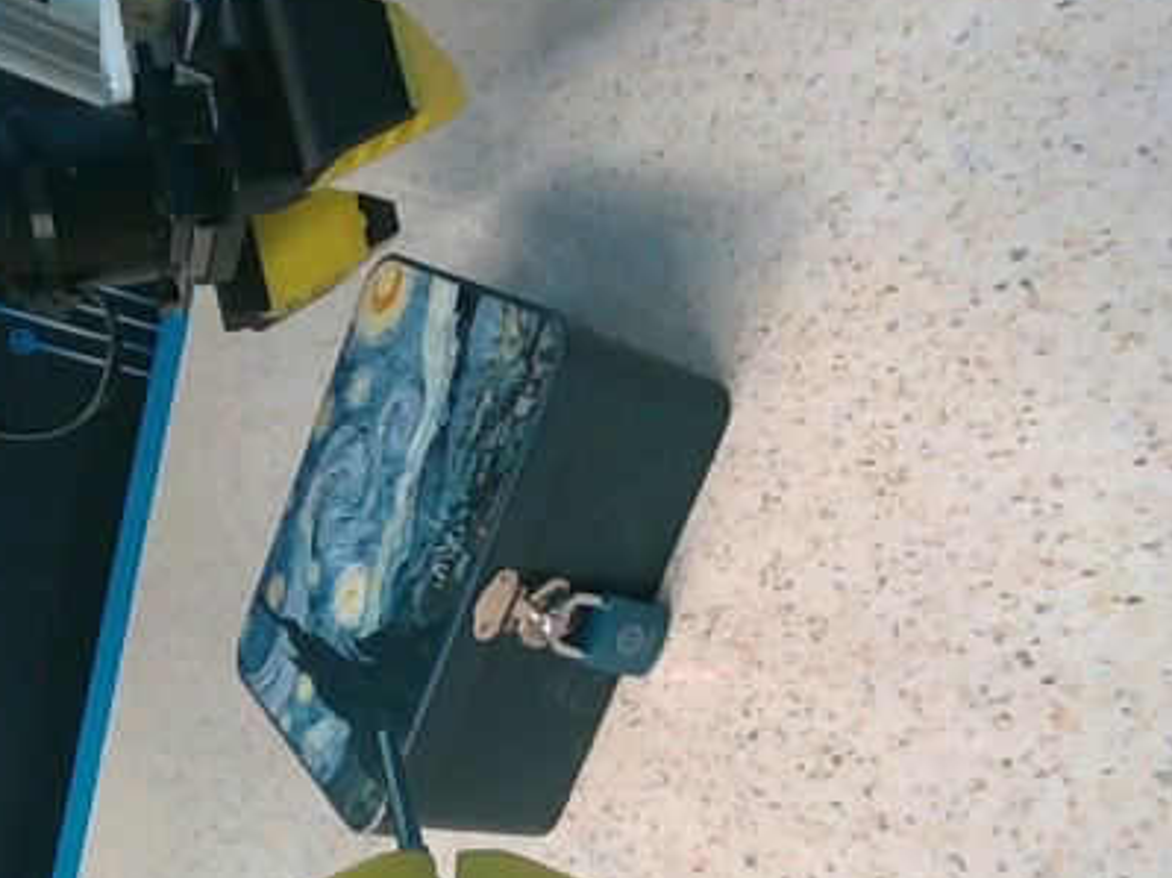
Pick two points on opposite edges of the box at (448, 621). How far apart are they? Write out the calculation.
Physical size ~ 16.4 cm
Opposite edges: (375, 825), (559, 314)
Apparent size = sqrt((559 - 375)**2 + (825 - 314)**2) = 543 px
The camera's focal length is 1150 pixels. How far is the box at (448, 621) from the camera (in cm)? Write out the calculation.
Distance from the camera = focal length * physical size / apparent size = 1150 * 16.4 / 543 = 34.7 cm
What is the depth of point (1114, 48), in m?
0.290
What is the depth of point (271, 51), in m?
0.322
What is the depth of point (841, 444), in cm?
33.3
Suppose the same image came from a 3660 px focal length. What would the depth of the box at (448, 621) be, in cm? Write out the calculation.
Distance from the camera = focal length * physical size / apparent size = 3660 * 16.4 / 543 = 110.5 cm
